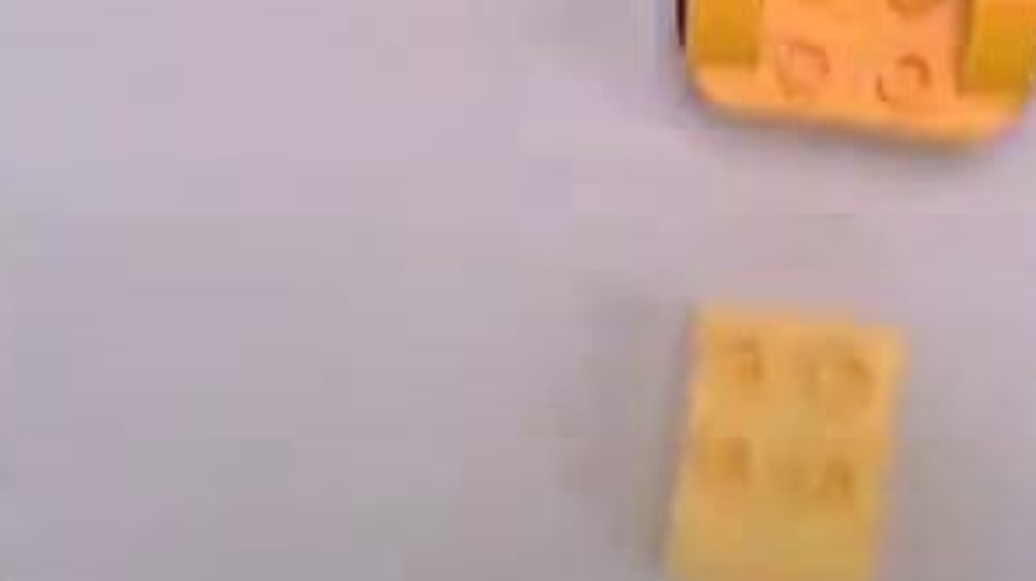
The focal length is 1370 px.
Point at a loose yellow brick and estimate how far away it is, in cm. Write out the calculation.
Position in the image: (778, 460)
Opposite edges: (680, 446), (892, 472)
Apparent span = √((892 − 680)² + (472 − 446)²) = 214 px
Actual span ≈ 3.3 cm
Distance = focal length × actual span ÷ apparent span = 1370 × 3.3 ÷ 214 = 21.1 cm
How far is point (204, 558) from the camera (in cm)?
23.5
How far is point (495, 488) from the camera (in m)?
0.233
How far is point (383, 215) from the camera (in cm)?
24.3
